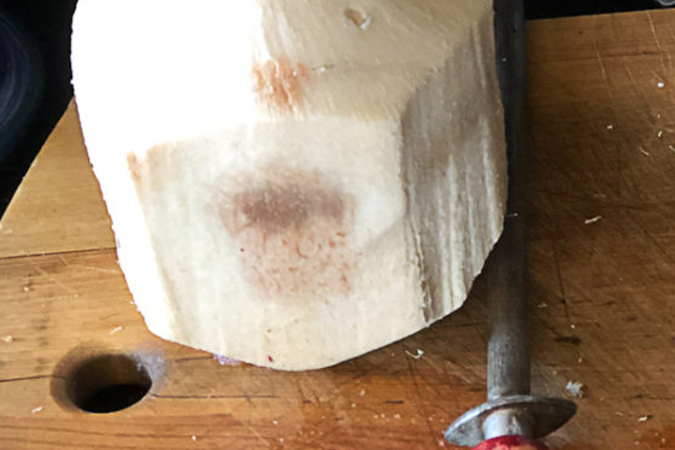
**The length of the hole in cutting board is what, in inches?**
1.0 inches

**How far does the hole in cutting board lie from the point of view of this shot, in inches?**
21.1 inches

